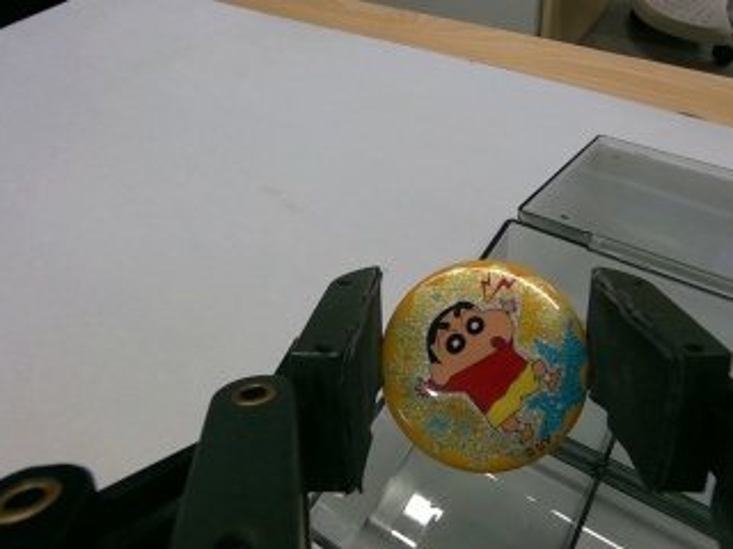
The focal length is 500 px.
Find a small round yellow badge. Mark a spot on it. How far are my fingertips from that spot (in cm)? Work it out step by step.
Where the fingertips would meet: at (480, 312), depth ≈ 11.2 cm
Small round yellow badge: at (484, 364), depth ≈ 9.0 cm
Ahead = object depth - fingertip depth = 9.0 - 11.2 = -2.2 cm
Right of the fingertips ≈ -0.1 cm
Down from the fingertips ≈ 0.8 cm
Straight-line distance = √(ahead² + right² + down²) = √((-2.2)² + (-0.1)² + 0.8²) = 2.3 cm
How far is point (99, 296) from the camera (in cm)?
22.8
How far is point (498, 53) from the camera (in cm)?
39.6
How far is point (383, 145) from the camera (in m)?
0.290
